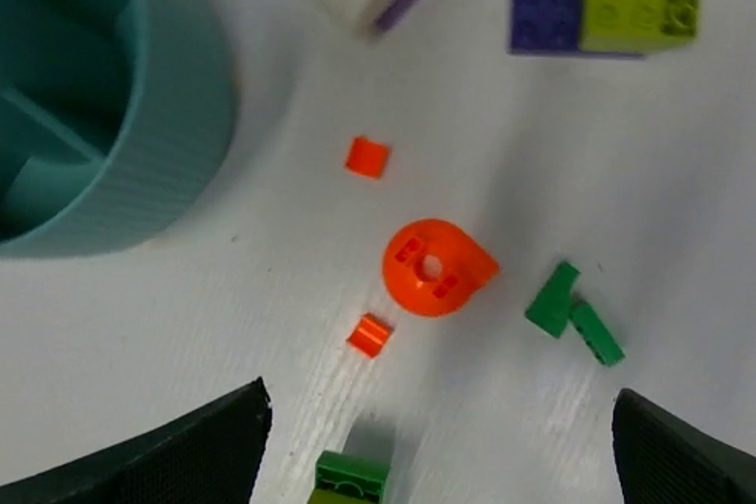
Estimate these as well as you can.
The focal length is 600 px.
Which piece, right or left, would the tiny orange-red plastic brick near (368,157) land in if the picture were sliced top to bottom at a point between the dark green lego near (549,311) and the tiny orange-red plastic brick near (368,157)?
Left.
If the tiny orange-red plastic brick near (368,157) is nudged a bit to the left in the camera view, does the horizontal gap between it and the lime-green lego near (641,0) shrink?
No.
